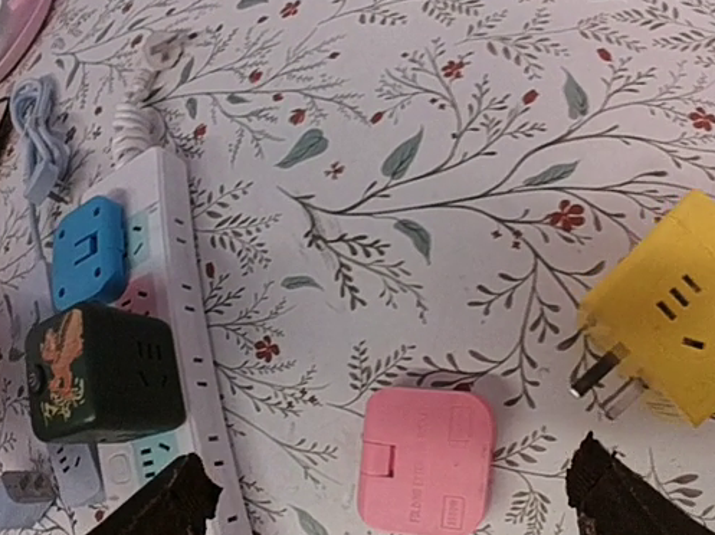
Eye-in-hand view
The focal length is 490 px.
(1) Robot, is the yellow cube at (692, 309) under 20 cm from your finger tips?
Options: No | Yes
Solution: Yes
